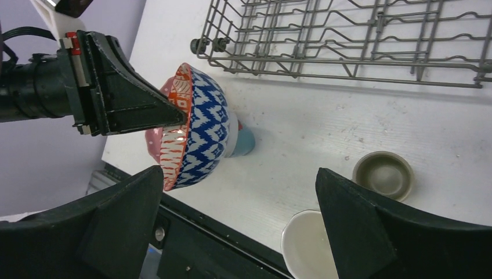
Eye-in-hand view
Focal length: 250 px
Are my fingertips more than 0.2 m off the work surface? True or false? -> true
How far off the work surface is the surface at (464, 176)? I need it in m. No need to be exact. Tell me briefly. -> Its height is 0.00 m.
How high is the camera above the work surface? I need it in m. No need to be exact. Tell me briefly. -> It's 0.40 m up.
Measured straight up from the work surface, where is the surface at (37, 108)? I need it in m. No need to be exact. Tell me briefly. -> Its height is 0.32 m.
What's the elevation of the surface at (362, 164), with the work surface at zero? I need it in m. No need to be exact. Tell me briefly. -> It's 0.05 m up.
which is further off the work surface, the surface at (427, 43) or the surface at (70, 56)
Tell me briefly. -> It's the surface at (70, 56).
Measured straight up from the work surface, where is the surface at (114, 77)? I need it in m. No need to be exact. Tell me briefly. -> It's 0.28 m up.
